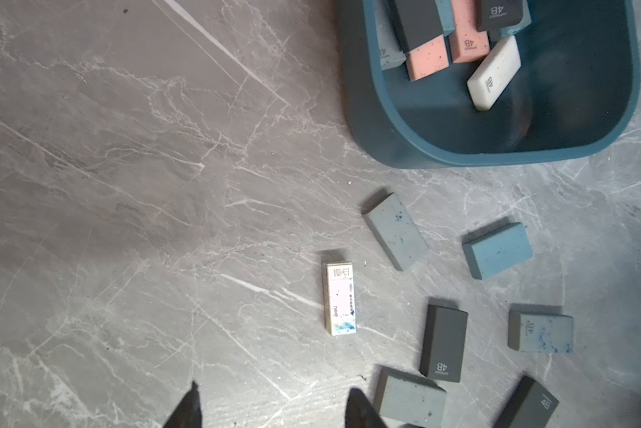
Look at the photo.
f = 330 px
### Is the 0.04 metres finger gap wide enough to fit the dark eraser near 447,321? Yes or no?
yes

### Taking the blue speckled eraser near 498,250 as the starting point, is the dark eraser near 447,321 up or down in the frame?
down

### Image question: is the blue speckled eraser near 498,250 up or down from the white sleeved eraser near 498,67?
down

### With fingers that open to 0.01 metres, is the blue speckled eraser near 498,250 too wide for the gripper to close around it? Yes or no?
yes

